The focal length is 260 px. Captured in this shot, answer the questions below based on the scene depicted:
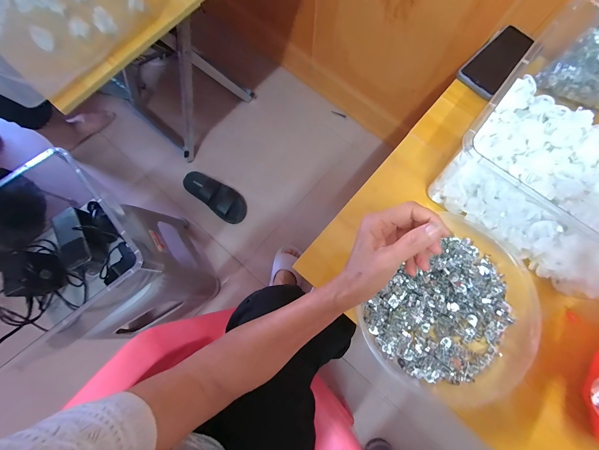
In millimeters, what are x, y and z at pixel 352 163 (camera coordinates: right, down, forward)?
(200, -231, 986)

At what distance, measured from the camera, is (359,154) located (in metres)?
0.994

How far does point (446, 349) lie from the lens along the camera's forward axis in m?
0.355

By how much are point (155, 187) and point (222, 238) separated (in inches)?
18.35

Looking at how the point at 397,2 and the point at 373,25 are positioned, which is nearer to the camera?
the point at 397,2

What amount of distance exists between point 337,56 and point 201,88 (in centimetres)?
46.0

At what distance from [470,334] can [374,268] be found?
23.7 cm

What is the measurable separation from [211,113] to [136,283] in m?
0.689

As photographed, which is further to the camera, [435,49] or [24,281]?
[435,49]

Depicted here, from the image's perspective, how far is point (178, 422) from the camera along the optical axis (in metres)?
0.259

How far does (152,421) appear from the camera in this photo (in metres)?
0.228

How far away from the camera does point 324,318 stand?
282mm

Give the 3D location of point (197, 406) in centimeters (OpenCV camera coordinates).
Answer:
(-10.5, 18.6, 27.1)

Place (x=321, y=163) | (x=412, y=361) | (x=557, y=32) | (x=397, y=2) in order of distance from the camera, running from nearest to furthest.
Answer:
(x=412, y=361), (x=557, y=32), (x=397, y=2), (x=321, y=163)

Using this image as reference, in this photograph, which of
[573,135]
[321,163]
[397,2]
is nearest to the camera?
[573,135]

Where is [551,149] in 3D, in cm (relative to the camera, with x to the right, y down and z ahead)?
(39.0, -11.6, 40.7)

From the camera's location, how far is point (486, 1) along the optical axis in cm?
52.8

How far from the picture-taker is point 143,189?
1.111m

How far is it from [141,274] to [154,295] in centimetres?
6.5

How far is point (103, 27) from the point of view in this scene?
0.451 metres

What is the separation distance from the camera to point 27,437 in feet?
0.561

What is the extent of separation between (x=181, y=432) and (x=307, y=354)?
20.8 cm

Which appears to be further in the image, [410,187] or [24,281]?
[24,281]
